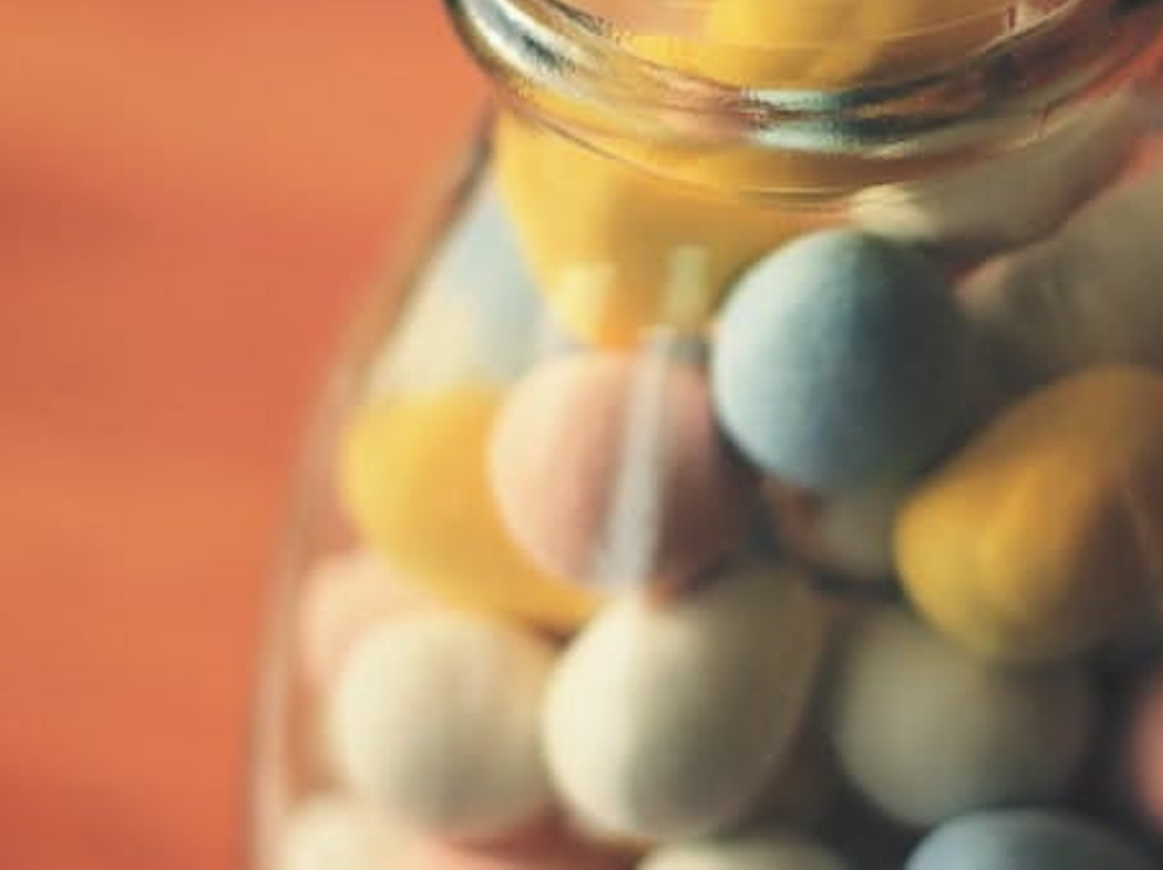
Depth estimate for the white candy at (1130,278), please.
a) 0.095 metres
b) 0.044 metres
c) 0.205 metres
c
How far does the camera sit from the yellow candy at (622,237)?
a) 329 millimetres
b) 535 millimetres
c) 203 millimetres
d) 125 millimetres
c
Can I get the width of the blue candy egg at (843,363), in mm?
14 millimetres
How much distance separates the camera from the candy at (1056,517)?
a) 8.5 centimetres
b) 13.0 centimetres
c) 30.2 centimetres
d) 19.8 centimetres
d
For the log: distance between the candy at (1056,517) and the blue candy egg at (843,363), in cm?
1.5 centimetres
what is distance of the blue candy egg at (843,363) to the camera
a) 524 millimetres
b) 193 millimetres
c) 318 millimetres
b
